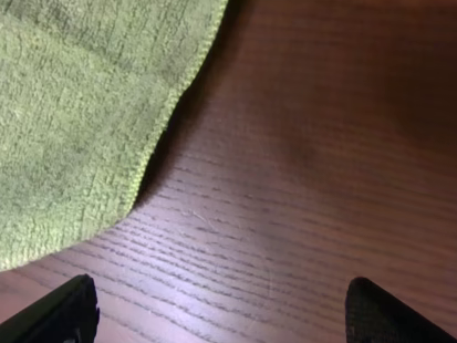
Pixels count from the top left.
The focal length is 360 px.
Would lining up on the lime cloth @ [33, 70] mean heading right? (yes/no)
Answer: No
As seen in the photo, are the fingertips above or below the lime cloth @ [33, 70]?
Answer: In the photo, the fingertips are below the lime cloth @ [33, 70].
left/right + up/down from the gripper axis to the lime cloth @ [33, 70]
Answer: It's 9.4cm left and 4.4cm up.
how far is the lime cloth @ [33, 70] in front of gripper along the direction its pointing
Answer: Still 11.4cm.
